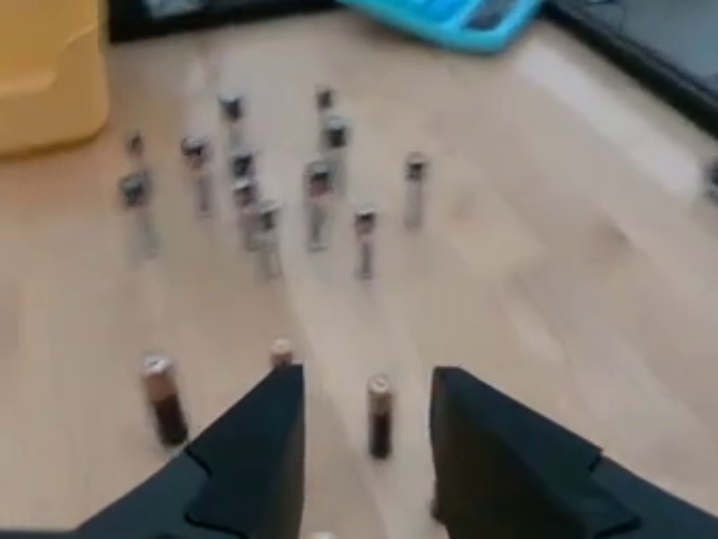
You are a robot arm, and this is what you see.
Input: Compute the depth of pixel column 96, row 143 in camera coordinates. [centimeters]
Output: 46.8
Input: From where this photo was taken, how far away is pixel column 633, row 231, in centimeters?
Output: 39.3
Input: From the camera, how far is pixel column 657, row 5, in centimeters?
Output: 270.1
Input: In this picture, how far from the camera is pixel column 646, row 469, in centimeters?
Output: 28.2
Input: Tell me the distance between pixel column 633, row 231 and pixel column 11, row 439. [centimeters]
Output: 33.2
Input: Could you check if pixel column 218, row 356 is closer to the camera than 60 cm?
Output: yes
